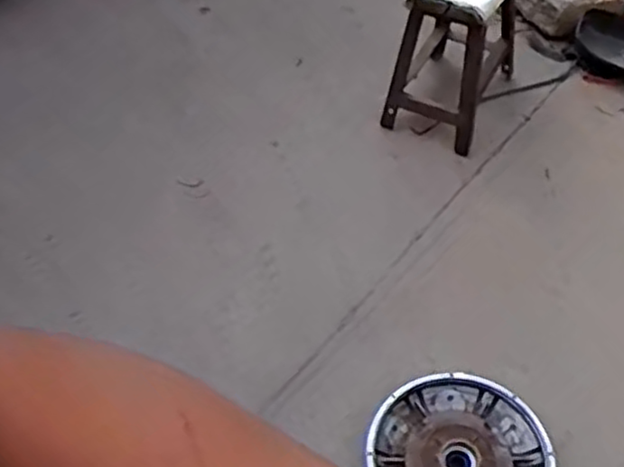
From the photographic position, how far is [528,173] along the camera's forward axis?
1.119 m

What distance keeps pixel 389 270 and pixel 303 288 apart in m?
0.122

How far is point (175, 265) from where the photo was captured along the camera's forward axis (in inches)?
40.14

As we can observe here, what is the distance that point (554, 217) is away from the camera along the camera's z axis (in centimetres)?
105.9

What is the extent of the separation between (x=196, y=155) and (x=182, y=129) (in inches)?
3.31

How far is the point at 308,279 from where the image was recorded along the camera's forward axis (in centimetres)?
99.6

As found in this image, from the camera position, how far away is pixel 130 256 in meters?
1.024

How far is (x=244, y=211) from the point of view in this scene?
1083 mm

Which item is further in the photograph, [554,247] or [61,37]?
[61,37]

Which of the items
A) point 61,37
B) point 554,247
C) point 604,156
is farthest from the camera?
point 61,37

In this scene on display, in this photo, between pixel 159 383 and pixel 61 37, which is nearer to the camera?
pixel 159 383

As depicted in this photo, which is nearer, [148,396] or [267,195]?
[148,396]

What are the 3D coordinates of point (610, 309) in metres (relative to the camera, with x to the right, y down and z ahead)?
(0.408, 0.105, 0.945)

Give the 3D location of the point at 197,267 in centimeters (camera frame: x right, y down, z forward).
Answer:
(-15.7, 4.7, 102.0)

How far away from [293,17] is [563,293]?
0.763 metres

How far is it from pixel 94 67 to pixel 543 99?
31.11 inches

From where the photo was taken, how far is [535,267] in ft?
3.290

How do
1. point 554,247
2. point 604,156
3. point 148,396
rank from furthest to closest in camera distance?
point 604,156, point 554,247, point 148,396

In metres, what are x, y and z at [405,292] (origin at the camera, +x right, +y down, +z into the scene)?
(0.131, 0.081, 0.976)

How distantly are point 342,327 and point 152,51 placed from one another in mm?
664

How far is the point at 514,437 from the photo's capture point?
805 millimetres

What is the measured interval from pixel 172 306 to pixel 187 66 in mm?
514

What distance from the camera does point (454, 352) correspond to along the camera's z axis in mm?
906
